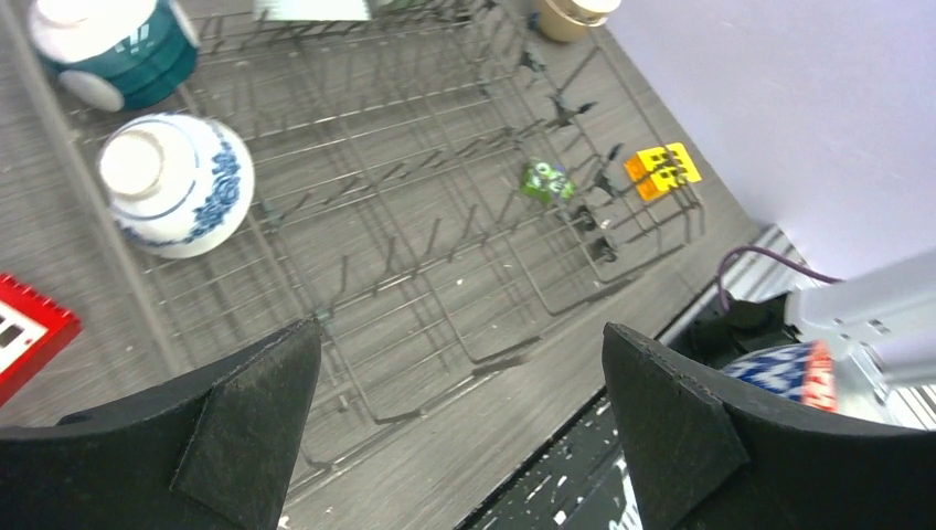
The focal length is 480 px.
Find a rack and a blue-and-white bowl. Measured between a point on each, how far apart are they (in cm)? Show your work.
Rack: at (418, 221), depth ≈ 53.5 cm
Blue-and-white bowl: at (177, 182), depth ≈ 33.8 cm
Gap in the image plane ≈ 15.3 cm
Depth gap = 53.5 - 33.8 = 19.7 cm
Straight-line distance = sqrt(gap in the image plane^2 + depth gap^2) = sqrt(15.3^2 + 19.7^2) = 24.9 cm
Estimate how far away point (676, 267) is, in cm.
66.7
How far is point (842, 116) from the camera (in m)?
0.647
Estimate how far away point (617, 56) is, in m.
0.792
